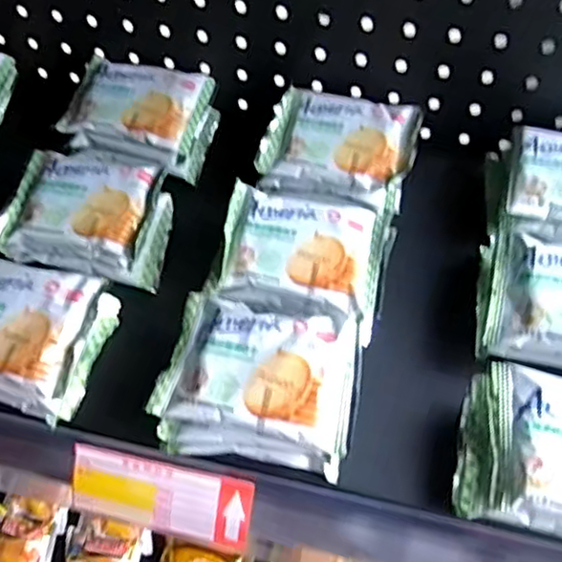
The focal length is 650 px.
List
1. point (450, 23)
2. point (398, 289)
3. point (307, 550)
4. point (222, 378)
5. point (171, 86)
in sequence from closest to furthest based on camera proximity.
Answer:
point (450, 23)
point (222, 378)
point (398, 289)
point (171, 86)
point (307, 550)

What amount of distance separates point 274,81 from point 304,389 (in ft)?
0.71

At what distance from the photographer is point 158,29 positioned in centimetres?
40.5

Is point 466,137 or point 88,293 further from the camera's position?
point 466,137

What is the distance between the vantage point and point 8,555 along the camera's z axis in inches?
30.89

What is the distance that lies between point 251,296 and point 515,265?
0.460 feet

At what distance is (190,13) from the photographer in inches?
15.46

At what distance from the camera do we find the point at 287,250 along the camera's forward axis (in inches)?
13.50

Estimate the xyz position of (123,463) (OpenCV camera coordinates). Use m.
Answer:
(-0.079, 0.092, 0.319)

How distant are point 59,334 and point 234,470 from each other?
0.360 ft

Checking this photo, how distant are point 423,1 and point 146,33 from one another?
29.5 cm

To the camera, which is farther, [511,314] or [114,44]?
[114,44]

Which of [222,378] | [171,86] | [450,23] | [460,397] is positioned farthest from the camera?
[171,86]

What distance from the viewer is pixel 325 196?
0.39 meters

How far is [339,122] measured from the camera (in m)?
0.39

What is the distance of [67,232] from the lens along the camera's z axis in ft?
1.13

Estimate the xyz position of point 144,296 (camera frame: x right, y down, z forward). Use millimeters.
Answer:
(-79, 9, 371)

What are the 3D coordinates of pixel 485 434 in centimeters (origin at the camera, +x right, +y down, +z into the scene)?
(9.4, 7.1, 30.6)

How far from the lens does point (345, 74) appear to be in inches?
16.10

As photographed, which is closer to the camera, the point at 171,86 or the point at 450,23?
the point at 450,23

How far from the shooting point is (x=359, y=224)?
0.36 m

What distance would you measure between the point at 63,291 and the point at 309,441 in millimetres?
143

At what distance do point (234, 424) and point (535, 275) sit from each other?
172 mm
